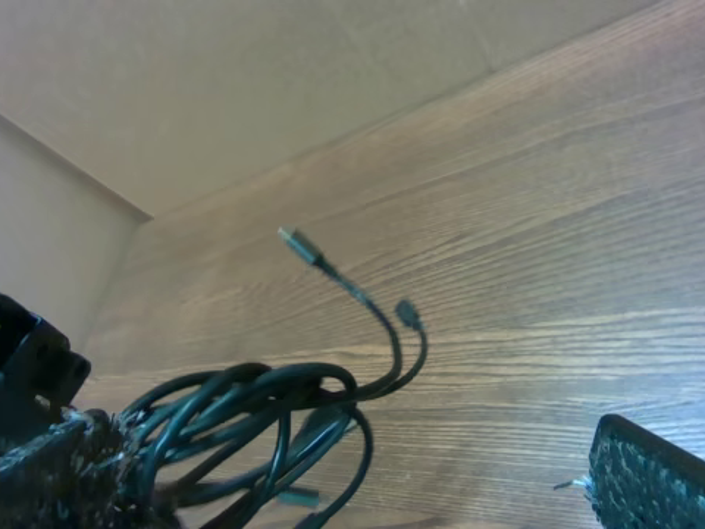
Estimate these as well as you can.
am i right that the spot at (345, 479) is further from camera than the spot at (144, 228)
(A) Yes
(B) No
B
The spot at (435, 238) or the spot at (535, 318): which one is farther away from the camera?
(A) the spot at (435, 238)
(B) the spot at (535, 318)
A
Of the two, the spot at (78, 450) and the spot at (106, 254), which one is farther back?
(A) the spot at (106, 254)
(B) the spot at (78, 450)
A
